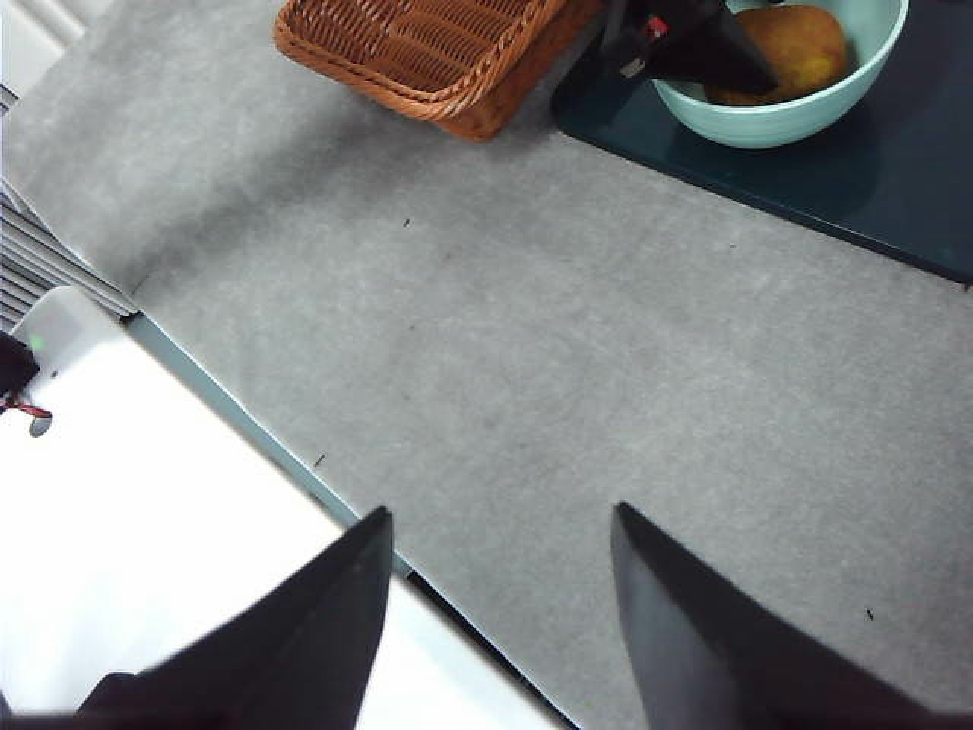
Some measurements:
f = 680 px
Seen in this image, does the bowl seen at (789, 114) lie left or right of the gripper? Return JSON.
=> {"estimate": "right"}
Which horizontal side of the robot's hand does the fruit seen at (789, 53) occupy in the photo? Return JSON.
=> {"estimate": "right"}
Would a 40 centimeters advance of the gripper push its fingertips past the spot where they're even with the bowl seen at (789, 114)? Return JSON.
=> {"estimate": true}
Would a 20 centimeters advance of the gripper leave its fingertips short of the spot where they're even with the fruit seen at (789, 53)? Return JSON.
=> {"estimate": true}
